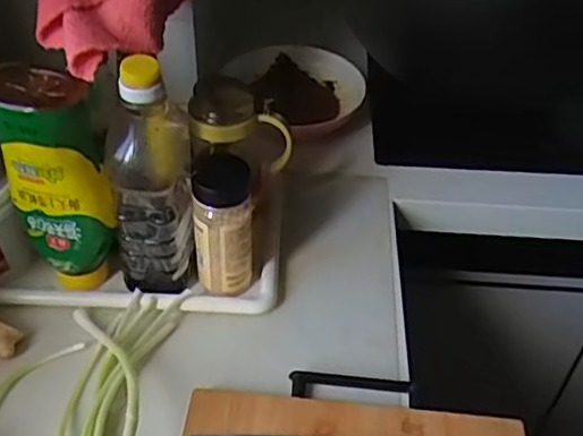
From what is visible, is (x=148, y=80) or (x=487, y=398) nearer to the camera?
(x=148, y=80)

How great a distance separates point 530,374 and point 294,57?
0.706 metres

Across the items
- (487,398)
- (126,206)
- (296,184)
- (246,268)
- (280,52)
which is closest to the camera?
(126,206)

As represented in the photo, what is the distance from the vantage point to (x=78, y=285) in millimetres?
739

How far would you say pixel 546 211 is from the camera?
884 millimetres

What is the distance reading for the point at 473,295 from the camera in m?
1.077

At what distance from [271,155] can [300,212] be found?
7.6 cm

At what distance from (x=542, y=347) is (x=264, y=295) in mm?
660

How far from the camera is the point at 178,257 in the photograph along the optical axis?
2.293 ft

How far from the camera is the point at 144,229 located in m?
0.668

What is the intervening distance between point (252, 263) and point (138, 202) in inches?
5.52

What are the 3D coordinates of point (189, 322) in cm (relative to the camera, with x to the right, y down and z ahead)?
(-10.3, 10.6, 69.8)

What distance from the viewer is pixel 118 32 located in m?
0.638

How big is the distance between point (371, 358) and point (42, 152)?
37.9 cm

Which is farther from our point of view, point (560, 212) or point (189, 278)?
point (560, 212)

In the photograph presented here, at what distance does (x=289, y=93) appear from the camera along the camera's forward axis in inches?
42.08

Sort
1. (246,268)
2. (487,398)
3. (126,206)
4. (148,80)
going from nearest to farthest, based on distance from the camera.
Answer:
1. (148,80)
2. (126,206)
3. (246,268)
4. (487,398)

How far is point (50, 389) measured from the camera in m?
0.647

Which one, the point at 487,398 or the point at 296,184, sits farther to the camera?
the point at 487,398

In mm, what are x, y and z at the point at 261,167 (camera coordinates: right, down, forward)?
(-36, -62, 833)

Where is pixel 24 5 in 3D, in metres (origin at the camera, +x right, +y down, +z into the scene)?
(-0.302, -0.241, 0.775)

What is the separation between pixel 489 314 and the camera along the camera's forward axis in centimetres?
111.7

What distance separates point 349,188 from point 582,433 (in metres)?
0.816
